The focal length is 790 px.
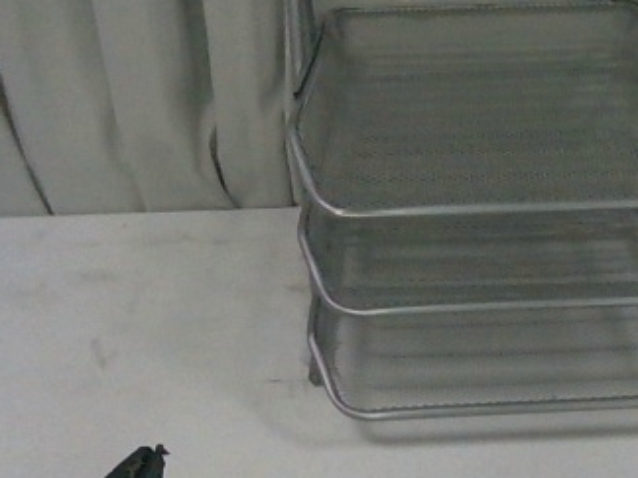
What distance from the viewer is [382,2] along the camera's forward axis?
2.159 feet

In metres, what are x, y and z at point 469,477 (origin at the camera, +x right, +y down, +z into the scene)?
(0.086, 0.136, 0.437)

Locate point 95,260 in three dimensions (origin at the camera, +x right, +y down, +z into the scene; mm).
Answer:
(-188, 19, 682)

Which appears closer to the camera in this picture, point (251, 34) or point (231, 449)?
point (231, 449)

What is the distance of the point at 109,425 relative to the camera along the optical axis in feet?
1.645

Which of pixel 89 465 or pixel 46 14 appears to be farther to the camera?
pixel 46 14

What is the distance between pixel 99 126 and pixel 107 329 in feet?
0.700

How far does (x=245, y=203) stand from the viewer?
2.446 feet

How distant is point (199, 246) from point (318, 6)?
0.746 feet

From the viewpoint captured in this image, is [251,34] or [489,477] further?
[251,34]

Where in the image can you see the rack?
[528, 187]

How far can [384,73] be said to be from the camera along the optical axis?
0.690 m

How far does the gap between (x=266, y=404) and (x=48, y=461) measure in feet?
0.440

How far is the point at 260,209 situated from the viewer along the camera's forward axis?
74.5cm

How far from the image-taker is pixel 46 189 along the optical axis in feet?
2.468

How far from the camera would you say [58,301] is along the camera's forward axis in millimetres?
631

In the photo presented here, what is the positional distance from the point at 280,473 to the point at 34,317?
0.262m

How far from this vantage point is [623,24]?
25.46 inches
